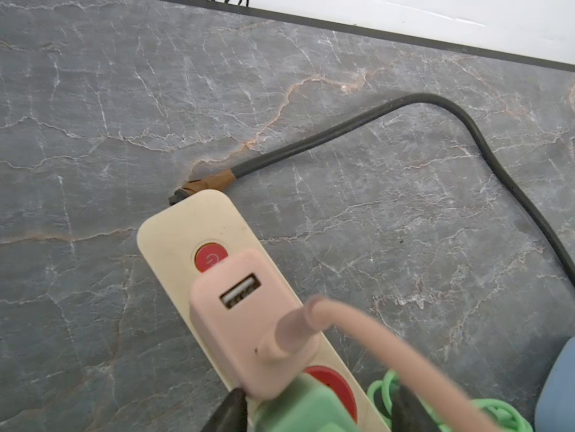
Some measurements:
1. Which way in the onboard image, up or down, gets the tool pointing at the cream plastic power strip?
up
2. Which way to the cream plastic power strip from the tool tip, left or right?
left
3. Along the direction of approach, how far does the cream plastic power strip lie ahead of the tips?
6.3 centimeters
